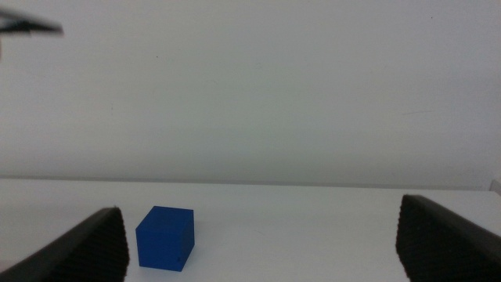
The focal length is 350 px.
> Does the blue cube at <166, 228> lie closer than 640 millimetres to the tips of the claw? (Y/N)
Y
